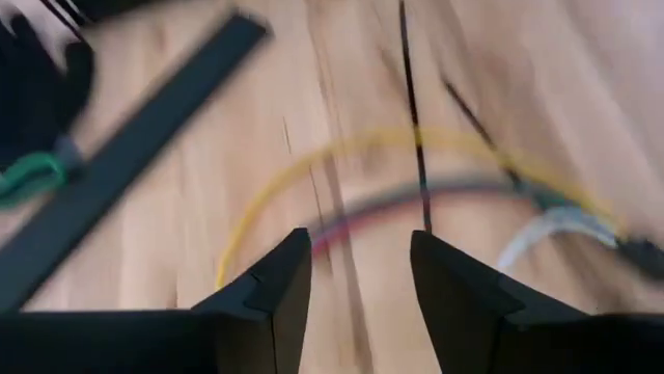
**Question:** Align with the black strip at (x=37, y=248): left or right?
**Answer:** left

**Question:** What horizontal-and-vertical displacement aligns the gripper with the black glove at (x=45, y=92)? [millimetres]
**Answer:** left: 280, up: 35

**Question:** Along the gripper frame's vertical axis, how far is the black strip at (x=37, y=248) from where the gripper points? [millimetres]
**Answer:** down: 76

**Question:** The black glove at (x=45, y=92): how far in front of the fingers, along the direction the hand points? [millimetres] Leave out the unit.
**Answer:** 223

